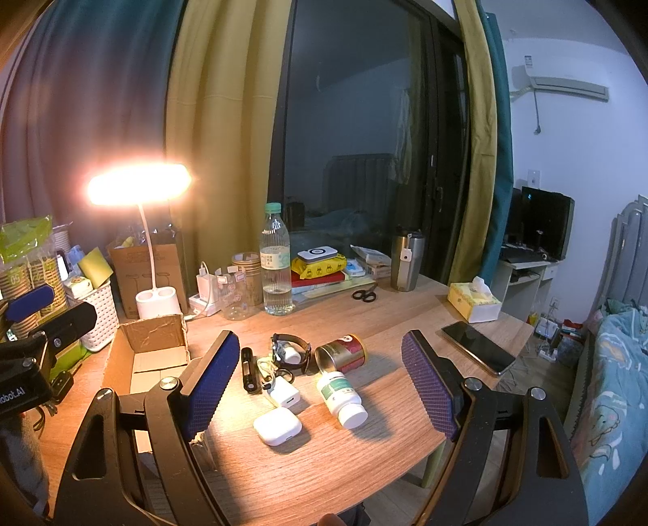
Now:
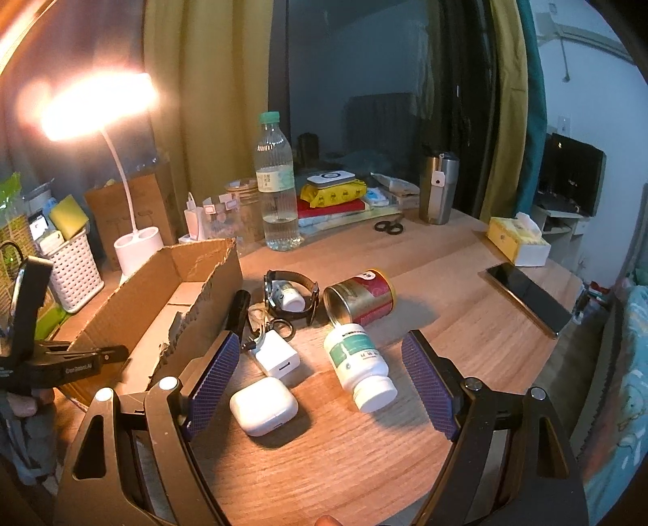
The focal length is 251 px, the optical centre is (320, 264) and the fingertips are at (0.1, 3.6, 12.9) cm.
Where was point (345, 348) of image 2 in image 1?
[332, 387]
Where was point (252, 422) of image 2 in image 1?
[269, 437]
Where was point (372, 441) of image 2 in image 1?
[353, 447]
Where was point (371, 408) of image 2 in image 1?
[351, 426]
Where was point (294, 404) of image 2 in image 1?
[299, 424]
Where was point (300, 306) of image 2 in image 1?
[297, 360]
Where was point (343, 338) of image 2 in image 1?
[330, 381]
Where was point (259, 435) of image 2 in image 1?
[275, 445]
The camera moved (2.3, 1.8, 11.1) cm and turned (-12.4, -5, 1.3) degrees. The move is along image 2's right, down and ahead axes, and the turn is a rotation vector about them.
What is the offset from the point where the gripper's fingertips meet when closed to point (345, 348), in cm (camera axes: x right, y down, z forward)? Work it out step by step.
In image 1: (332, 387)
Lens distortion: too large to triangulate
Depth ≈ 19.8 cm
Right of the camera ≈ 2.1 cm
Down from the camera ≈ 6.9 cm
From the fingertips = (right, down, depth) − fingertips = (2.1, 6.9, 19.8) − (0.1, 3.6, 12.9) = (2.0, 3.3, 6.9) cm
Would closing now pinch that exact spot? no
